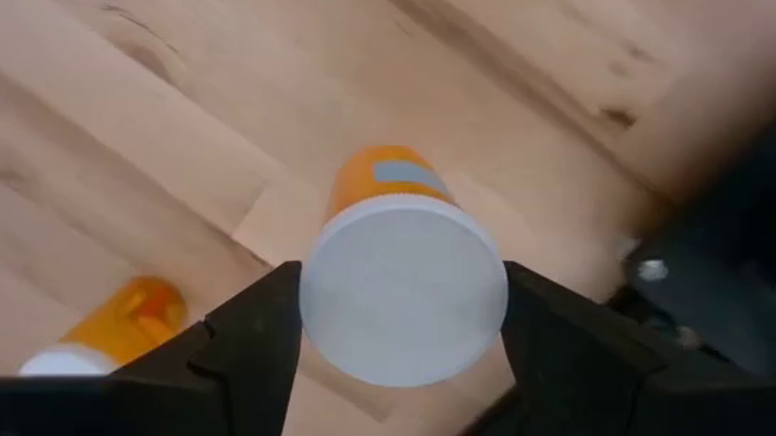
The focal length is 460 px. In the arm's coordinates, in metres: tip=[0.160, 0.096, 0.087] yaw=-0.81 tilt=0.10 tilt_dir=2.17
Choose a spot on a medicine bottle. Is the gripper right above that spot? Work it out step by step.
Medicine bottle: at (392, 183)
Where the gripper would land: (405, 277)
Error right in the image ≈ -0.005 m
Error up in the image ≈ 0.020 m
Image right, in the arm's axes = (cos(yaw), sin(yaw)) = (cos(-0.81), sin(-0.81)) = (0.689, -0.724)
Image up, in the arm's axes = (-sin(yaw), cos(yaw)) = (0.724, 0.689)
Move = error right × image right + error up × image up = -0.005 × (0.689, -0.724) + 0.020 × (0.724, 0.689) = (0.011, 0.017) m
New position = tip + move = (0.160, 0.096) + (0.011, 0.017) = (0.171, 0.113) m
Distance to move = √(0.011² + 0.017²) = 0.02025 m
Lined up (within 0.02 m)? 0.02025 ≥ 0.02, so no
